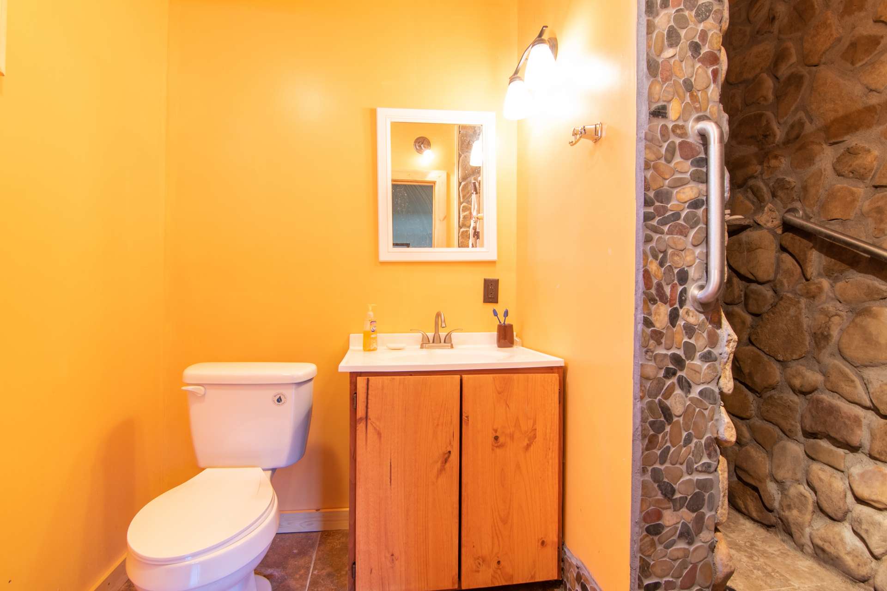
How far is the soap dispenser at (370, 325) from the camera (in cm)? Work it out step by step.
Endpoints: (370, 305), (370, 351)
Physical size ≈ 21.0 cm
Size in the image = 351 − 305 = 46 px
Focal length ≈ 360 px
Depth = focal length × physical size / size in the image = 360 × 21.0 / 46 = 164.3 cm
